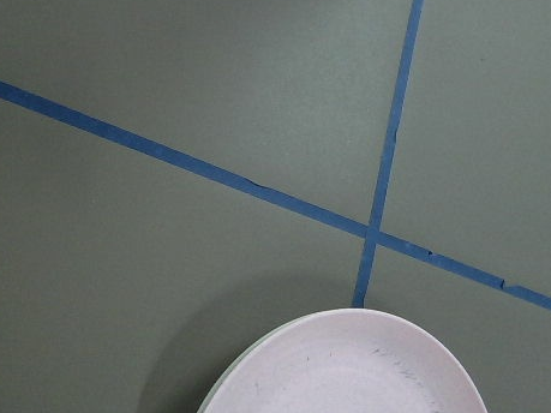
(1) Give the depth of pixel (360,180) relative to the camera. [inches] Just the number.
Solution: 16.6
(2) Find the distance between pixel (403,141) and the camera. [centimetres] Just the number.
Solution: 44.4
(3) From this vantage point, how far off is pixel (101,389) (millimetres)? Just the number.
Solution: 323
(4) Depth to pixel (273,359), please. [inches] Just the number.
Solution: 13.4
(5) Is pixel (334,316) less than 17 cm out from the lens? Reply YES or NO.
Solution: NO
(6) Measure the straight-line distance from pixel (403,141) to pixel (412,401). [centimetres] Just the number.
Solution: 19.3
